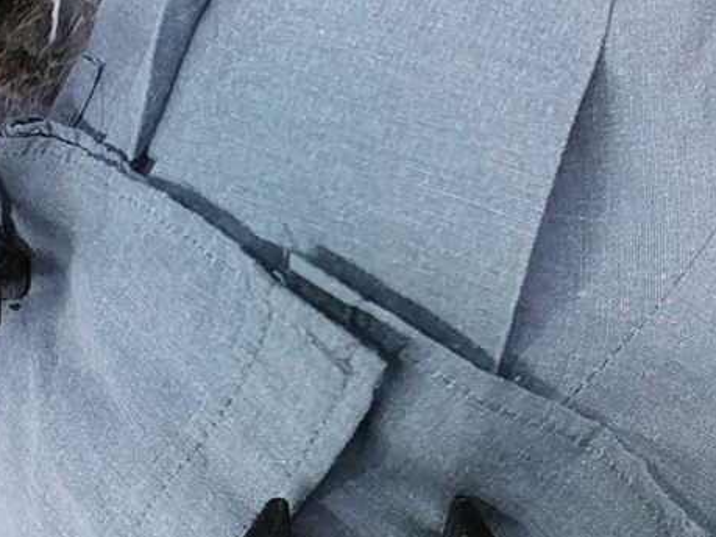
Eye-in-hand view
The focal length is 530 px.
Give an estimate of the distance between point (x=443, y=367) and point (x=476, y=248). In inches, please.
That's roughly 0.8 in.
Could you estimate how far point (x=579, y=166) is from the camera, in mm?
Estimated at 87 mm.
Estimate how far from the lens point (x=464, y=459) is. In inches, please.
The camera is 3.4 in from point (x=464, y=459).
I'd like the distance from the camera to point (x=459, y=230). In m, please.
0.092 m.
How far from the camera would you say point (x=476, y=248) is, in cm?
Roughly 9.1 cm.
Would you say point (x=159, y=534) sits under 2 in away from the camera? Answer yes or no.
no
